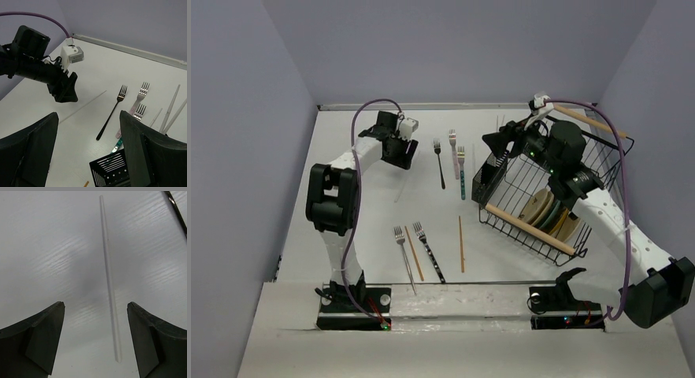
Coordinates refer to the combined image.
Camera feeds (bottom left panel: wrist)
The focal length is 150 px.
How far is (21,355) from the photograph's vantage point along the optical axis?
7.2 cm

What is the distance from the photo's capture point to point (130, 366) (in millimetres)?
239

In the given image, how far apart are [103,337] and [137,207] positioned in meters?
0.18

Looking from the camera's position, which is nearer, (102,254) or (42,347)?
(42,347)

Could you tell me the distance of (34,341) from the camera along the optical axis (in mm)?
85

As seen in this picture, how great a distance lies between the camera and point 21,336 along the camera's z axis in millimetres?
72

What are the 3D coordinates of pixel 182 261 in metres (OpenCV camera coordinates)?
(0.117, -0.030, 0.193)

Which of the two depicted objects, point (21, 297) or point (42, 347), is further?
point (21, 297)

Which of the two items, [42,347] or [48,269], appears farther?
[48,269]

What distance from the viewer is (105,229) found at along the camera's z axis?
0.600 ft

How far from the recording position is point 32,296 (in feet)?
0.68

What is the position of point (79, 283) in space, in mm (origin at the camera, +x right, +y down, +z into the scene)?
(-19, -1, 203)

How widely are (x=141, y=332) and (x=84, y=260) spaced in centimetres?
12.4

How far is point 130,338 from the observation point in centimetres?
22.5

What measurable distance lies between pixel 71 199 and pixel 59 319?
135mm

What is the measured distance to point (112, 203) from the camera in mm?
176

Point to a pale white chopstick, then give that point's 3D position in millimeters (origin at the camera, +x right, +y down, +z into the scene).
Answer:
(108, 269), at (19, -20, 196)

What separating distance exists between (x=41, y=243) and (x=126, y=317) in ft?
0.49
